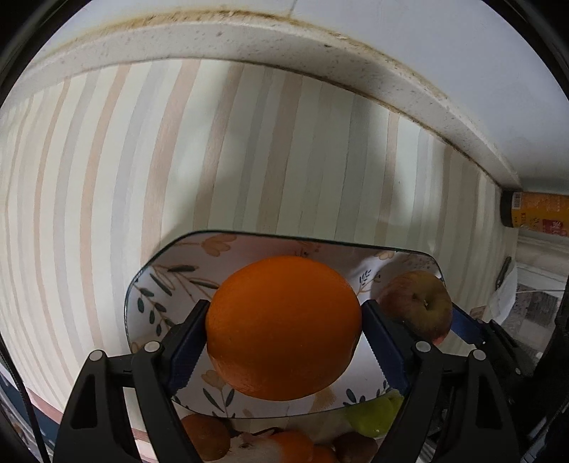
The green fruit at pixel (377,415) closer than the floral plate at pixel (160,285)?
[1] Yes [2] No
2
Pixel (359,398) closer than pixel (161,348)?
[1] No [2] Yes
1
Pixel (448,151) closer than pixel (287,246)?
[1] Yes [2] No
2
